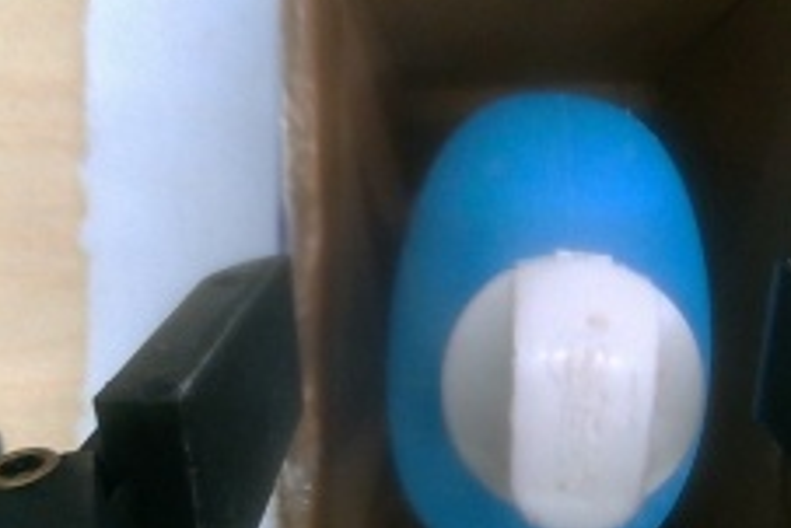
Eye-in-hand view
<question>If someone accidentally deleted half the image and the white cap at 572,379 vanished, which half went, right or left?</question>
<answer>Right</answer>
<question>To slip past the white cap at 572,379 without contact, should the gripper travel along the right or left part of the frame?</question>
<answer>Left</answer>
